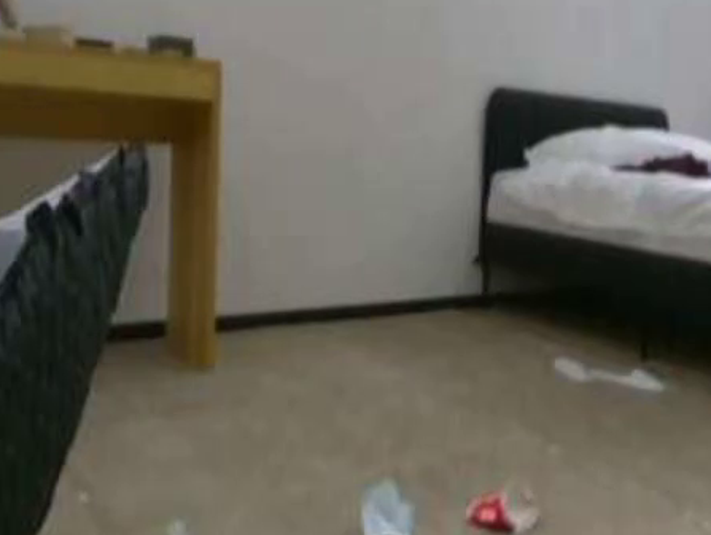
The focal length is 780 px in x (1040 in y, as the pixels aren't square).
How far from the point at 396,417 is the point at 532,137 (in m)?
1.90

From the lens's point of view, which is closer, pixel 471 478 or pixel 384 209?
pixel 471 478

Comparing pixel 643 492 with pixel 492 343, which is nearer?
pixel 643 492

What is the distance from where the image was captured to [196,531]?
1.63 m

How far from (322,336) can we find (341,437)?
1013mm

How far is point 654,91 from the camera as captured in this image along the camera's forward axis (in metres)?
4.43

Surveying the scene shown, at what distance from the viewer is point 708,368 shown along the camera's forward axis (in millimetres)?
2909

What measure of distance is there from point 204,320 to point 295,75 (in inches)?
37.19

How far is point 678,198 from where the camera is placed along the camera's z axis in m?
2.89

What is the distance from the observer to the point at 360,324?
11.202ft

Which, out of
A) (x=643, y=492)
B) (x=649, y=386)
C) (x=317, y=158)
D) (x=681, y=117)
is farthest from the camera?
(x=681, y=117)

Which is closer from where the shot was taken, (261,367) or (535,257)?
(261,367)

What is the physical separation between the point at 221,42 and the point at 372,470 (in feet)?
5.26

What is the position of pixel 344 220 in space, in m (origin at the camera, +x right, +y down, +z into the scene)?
(-0.041, -0.160, 3.391)

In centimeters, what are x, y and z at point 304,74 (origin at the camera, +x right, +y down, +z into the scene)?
(-20.8, -61.3, 323.6)

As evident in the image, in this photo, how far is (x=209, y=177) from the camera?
2.61 metres

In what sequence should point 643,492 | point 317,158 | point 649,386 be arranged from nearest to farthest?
1. point 643,492
2. point 649,386
3. point 317,158

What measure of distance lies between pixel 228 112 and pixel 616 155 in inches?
70.40

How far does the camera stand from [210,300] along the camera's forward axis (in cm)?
266.1

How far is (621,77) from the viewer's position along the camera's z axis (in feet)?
14.00

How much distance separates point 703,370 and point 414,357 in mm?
1102

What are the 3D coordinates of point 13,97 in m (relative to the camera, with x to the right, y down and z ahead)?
(-1.082, -0.410, 2.510)

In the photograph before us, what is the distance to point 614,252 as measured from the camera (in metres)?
3.14
